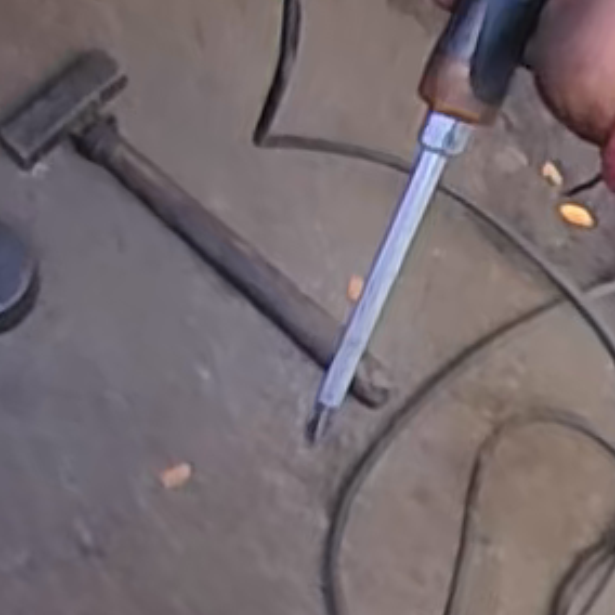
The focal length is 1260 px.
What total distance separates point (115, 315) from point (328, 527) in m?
0.16

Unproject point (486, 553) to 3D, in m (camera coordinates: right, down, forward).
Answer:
(0.090, 0.123, 0.674)

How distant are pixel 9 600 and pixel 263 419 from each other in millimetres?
159

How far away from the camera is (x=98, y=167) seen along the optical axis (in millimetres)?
717

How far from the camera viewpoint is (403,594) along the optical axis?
67.4 cm

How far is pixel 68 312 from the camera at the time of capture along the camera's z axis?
2.295ft

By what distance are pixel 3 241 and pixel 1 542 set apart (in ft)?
0.51

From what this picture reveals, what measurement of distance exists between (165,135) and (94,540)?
0.24 meters

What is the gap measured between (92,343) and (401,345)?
0.17m

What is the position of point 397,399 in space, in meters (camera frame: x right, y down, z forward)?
(0.047, 0.048, 0.689)

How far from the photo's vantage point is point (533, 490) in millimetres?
689

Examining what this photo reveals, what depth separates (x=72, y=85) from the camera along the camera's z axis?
721 mm

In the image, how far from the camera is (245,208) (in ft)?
2.42

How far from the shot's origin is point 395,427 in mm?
690

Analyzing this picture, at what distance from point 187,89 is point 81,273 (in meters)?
0.13

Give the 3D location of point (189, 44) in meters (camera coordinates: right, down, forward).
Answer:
(-0.072, -0.161, 0.759)

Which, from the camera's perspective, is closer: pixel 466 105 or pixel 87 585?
pixel 466 105

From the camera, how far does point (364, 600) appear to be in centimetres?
66.8

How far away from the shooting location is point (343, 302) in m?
0.71
